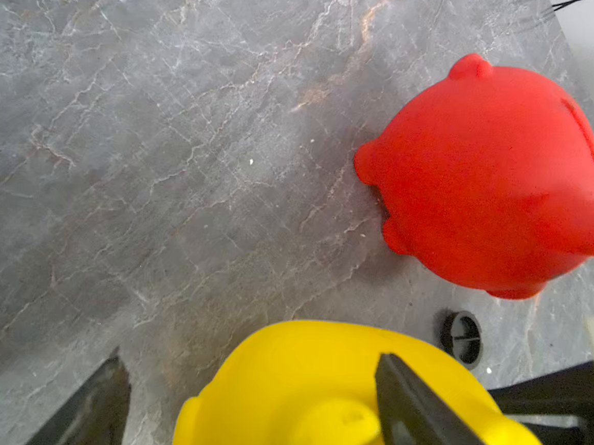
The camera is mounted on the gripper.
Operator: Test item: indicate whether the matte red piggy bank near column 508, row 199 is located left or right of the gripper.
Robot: right
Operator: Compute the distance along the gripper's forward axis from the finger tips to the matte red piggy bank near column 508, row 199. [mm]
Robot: roughly 71 millimetres
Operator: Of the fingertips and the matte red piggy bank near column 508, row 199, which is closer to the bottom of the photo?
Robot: the fingertips
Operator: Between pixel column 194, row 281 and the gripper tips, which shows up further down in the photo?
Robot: the gripper tips
